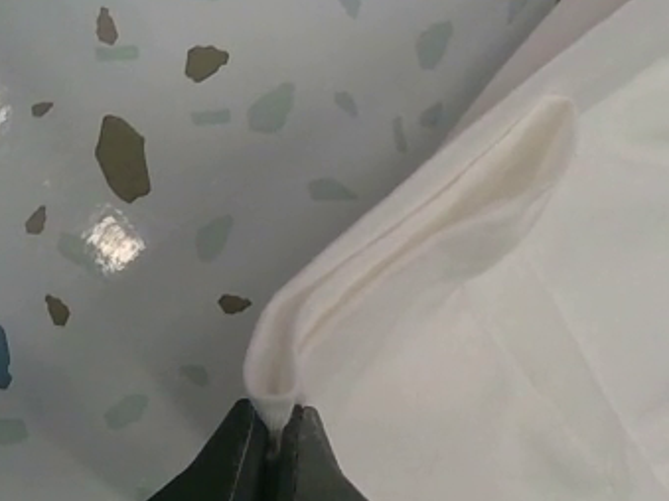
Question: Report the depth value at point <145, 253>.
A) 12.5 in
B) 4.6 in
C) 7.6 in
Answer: C

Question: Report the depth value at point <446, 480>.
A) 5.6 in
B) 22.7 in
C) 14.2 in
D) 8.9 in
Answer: D

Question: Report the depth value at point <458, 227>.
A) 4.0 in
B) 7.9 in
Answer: B

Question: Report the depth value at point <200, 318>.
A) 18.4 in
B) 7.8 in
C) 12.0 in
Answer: B

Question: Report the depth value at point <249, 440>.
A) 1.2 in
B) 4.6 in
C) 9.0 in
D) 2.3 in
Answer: B

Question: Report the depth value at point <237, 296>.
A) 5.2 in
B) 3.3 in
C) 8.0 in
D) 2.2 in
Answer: C

